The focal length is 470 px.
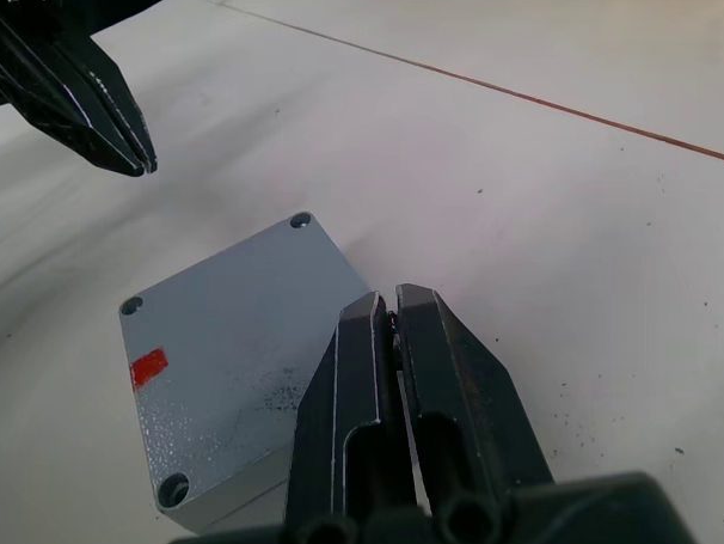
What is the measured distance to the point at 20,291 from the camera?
0.22 m

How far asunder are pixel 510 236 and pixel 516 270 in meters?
0.02

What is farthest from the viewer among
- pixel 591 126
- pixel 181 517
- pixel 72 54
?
pixel 591 126

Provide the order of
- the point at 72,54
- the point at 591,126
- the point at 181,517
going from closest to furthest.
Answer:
the point at 181,517 < the point at 72,54 < the point at 591,126

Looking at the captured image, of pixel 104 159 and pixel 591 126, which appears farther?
pixel 591 126

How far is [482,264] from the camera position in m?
0.19

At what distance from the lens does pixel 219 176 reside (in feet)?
0.85

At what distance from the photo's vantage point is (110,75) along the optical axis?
0.15m

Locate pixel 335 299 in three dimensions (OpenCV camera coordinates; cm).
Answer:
(-0.7, 0.7, 12.8)

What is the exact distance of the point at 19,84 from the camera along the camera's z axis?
138 mm

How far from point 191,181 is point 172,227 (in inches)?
1.44

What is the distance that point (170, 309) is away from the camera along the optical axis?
12.9cm

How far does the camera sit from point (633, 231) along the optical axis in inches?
7.56

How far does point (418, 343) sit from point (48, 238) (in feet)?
0.80

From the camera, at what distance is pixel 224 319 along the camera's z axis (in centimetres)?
12.1

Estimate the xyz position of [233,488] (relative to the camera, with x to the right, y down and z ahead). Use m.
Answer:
(-0.030, 0.050, 0.107)

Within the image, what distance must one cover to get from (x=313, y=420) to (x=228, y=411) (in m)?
0.04

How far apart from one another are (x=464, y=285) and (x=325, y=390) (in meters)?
0.12

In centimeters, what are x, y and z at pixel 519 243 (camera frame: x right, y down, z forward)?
(6.7, -1.2, 20.0)

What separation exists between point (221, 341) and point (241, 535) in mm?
65

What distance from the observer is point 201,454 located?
0.359 ft

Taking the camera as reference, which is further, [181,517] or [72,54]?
[72,54]

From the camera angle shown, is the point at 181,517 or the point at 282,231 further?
the point at 282,231
